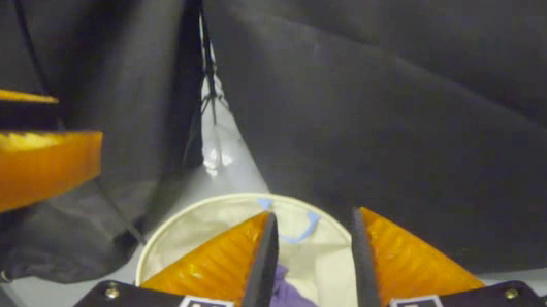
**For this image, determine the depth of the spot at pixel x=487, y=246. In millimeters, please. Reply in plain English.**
The depth of the spot at pixel x=487, y=246 is 663 millimeters.

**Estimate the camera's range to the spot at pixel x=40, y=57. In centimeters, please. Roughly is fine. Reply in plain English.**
Looking through the camera, the spot at pixel x=40, y=57 is about 57 centimeters away.

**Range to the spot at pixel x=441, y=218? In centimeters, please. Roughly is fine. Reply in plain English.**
The spot at pixel x=441, y=218 is at a depth of 69 centimeters.

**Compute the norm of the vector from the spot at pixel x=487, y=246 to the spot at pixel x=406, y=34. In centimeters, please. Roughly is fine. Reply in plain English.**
The spot at pixel x=487, y=246 and the spot at pixel x=406, y=34 sit about 62 centimeters from each other.

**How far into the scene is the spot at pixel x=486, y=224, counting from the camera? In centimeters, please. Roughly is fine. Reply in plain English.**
The estimated depth of the spot at pixel x=486, y=224 from the camera is 62 centimeters.

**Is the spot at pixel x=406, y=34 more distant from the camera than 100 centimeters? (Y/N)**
N

